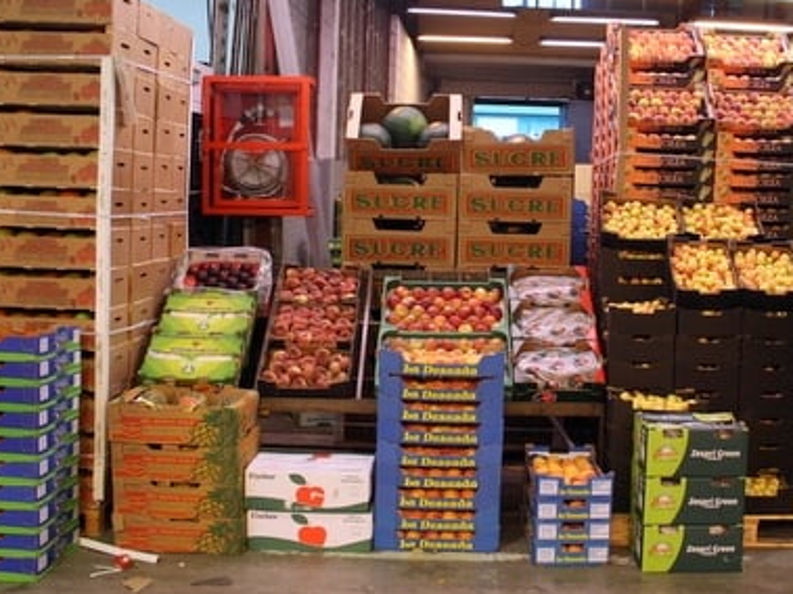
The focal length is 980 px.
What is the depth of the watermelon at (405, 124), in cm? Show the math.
Endpoints: (382, 124), (427, 124)
Real span ≈ 29.6 cm
Span in pixels = 427 − 382 = 45 px
Depth = focal length × real span ÷ span in pixels = 980 × 29.6 ÷ 45 = 644.6 cm
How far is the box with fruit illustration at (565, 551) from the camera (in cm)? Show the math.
Endpoints: (530, 553), (609, 553)
Real span ≈ 37.5 cm
Span in pixels = 609 − 530 = 79 px
Depth = focal length × real span ÷ span in pixels = 980 × 37.5 ÷ 79 = 465.2 cm
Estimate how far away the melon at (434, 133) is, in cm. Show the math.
Endpoints: (419, 136), (450, 128)
Real span ≈ 20.3 cm
Span in pixels = √((450 − 419)² + (136 − 128)²) = 32 px
Depth = focal length × real span ÷ span in pixels = 980 × 20.3 ÷ 32 = 621.7 cm
